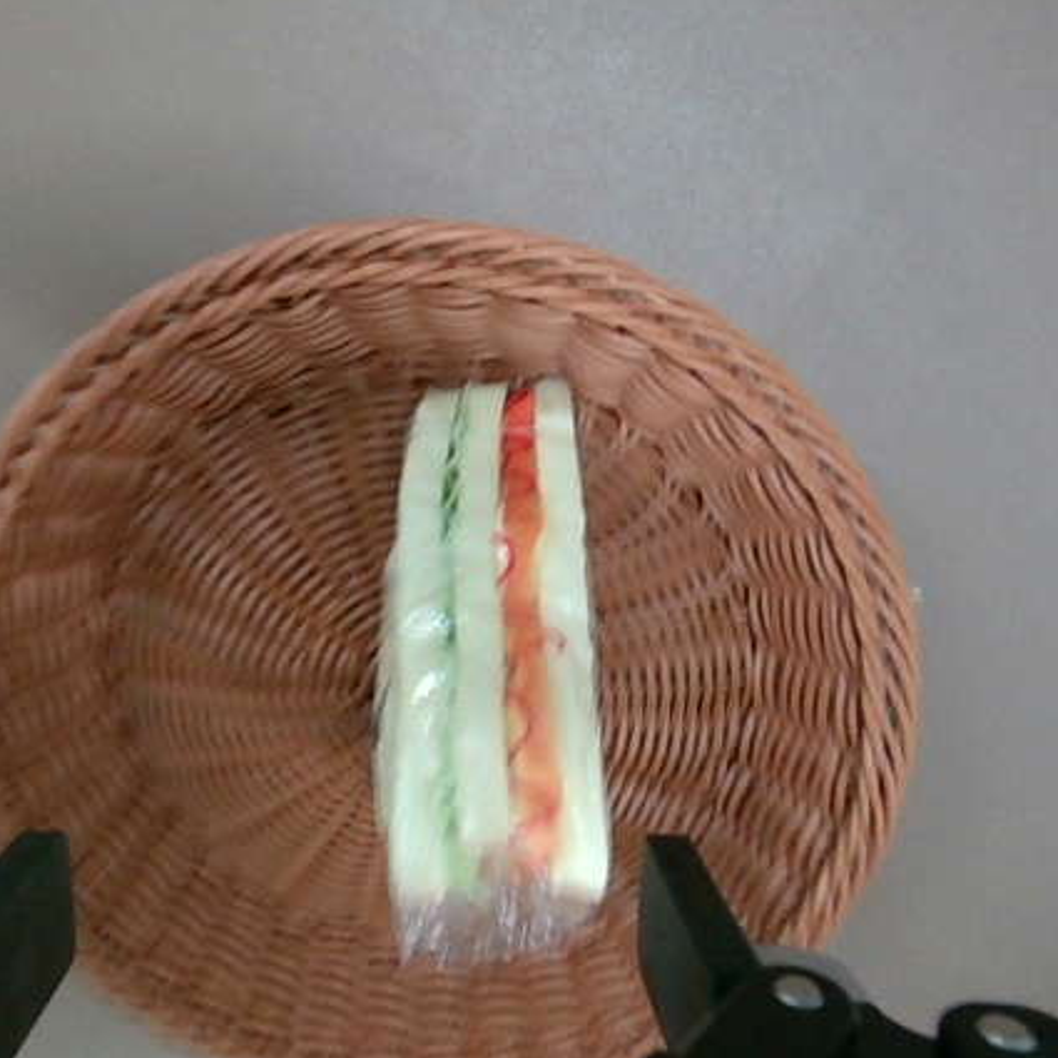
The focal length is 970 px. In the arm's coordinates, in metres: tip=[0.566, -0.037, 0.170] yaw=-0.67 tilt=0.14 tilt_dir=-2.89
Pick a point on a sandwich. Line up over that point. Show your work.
Sandwich: pixel (489, 663)
Where the gripper would land: (411, 661)
Offset right in the picture: about 0.019 m
Offset up in the picture: about 0.000 m
Picture right, in the arm's axes = (cos(yaw), sin(yaw)) = (cos(-0.67), sin(-0.67)) = (0.784, -0.621)
Picture up, in the arm's axes = (-sin(yaw), cos(yaw)) = (0.621, 0.784)
Move = offset right * picture right + offset up * picture up = 0.019 * (0.784, -0.621) + 0.000 * (0.621, 0.784) = (0.015, -0.012) m
Goal = tip + move = (0.566, -0.037) + (0.015, -0.012) = (0.581, -0.049) m
Distance to move = sqrt(0.015^2 + (-0.012)^2) = 0.019 m
Lined up already (within 0.02 m)? 0.019 < 0.02, so yes
